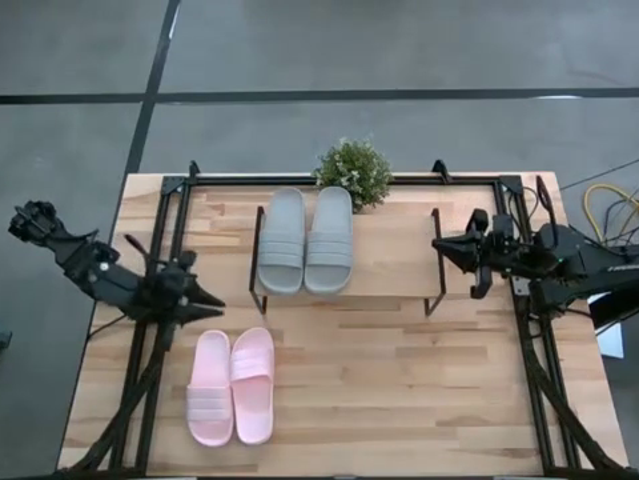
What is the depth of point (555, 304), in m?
0.888
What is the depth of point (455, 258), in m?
0.763
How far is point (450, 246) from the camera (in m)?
0.752
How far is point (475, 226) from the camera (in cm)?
81.1
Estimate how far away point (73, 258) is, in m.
0.713
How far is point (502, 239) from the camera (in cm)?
69.2
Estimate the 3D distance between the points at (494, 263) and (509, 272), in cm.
3.5
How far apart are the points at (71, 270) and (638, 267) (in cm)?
97.4
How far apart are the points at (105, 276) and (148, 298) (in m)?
0.095
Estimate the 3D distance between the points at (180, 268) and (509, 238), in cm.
54.9
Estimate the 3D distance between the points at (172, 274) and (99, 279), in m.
0.108
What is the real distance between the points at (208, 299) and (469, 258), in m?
0.477
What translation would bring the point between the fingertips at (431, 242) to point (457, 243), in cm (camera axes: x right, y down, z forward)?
4.5, 0.2, -0.2
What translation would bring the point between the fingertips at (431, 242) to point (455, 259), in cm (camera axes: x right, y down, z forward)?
4.2, 3.1, -0.7
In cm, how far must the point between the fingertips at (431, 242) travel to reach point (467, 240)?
6.3
